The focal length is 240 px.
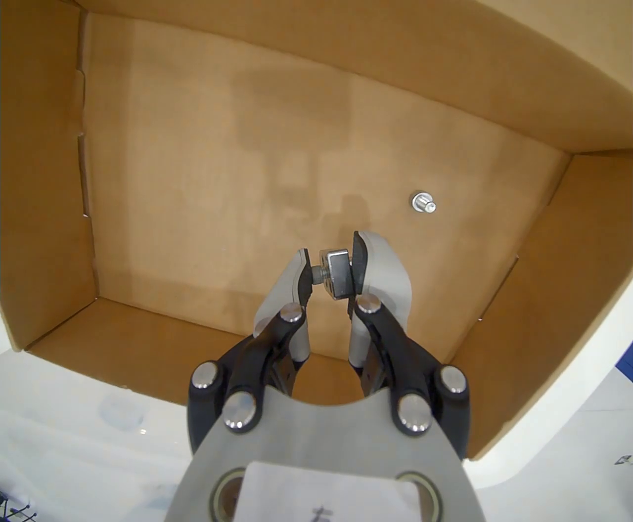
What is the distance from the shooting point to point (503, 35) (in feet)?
0.250

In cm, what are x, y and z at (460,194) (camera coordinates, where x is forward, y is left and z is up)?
(14.9, -8.6, 3.5)

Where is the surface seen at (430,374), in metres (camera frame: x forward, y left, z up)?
(0.072, -0.033, -0.038)

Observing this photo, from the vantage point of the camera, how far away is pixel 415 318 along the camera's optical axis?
185 mm

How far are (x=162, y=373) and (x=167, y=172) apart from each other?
0.434 feet

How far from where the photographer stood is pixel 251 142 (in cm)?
13.9

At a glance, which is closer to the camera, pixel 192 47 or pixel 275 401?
pixel 275 401

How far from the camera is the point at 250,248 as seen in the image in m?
0.165

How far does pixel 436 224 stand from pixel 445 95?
7.4 centimetres

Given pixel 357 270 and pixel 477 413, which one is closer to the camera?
pixel 357 270

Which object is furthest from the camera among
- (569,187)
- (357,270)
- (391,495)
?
(569,187)

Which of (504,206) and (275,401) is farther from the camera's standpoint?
(504,206)

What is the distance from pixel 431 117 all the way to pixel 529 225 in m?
0.099

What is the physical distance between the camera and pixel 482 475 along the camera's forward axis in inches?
11.43

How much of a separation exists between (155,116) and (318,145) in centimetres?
10.0

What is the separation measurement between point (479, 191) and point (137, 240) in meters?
0.236

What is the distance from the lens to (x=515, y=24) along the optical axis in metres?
0.070

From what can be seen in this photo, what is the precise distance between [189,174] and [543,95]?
0.623 ft

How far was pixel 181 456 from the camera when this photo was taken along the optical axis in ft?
0.882

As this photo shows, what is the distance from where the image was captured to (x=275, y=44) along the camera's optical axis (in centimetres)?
11.7

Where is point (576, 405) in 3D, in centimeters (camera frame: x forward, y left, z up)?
(23.6, -27.5, -17.1)

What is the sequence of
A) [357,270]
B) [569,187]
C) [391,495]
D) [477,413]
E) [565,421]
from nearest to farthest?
[391,495]
[357,270]
[569,187]
[477,413]
[565,421]

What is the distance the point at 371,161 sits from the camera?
0.468 ft
